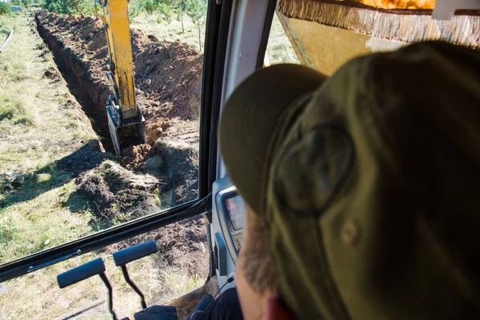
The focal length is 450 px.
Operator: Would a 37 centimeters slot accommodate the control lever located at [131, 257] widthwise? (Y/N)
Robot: Y
